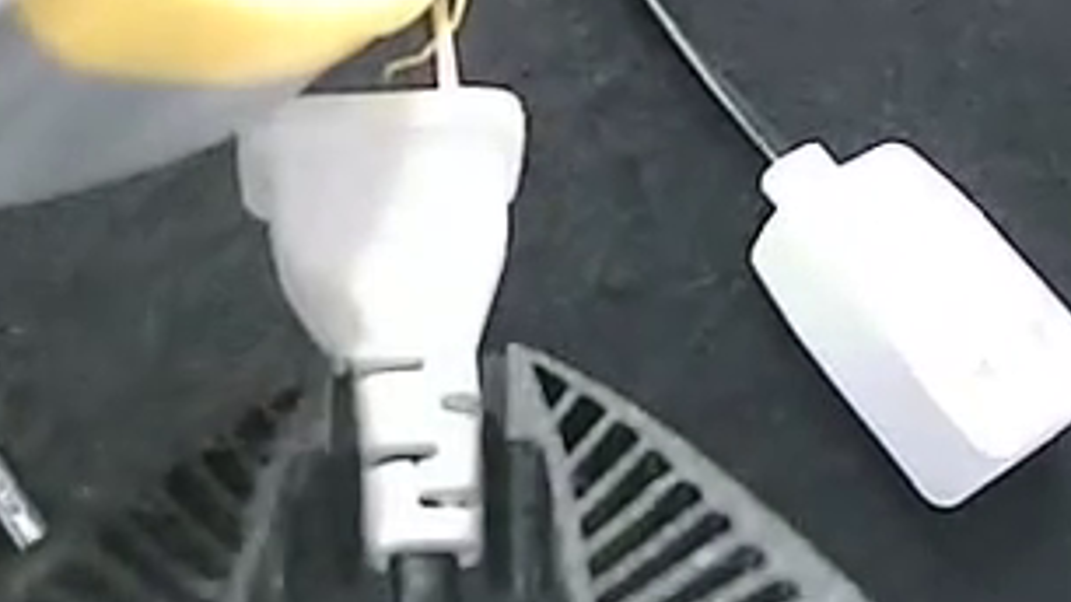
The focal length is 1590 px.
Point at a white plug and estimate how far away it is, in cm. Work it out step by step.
Position in the image: (936, 330)
Endpoints: (787, 156), (1034, 447)
Span in the image = √((1034 − 787)² + (447 − 156)²) = 382 px
Actual span ≈ 5.4 cm
Depth = focal length × actual span / span in the image = 1590 × 5.4 / 382 = 22.5 cm
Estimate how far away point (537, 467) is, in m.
0.117
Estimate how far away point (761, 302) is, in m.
0.243
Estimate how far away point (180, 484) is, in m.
0.106
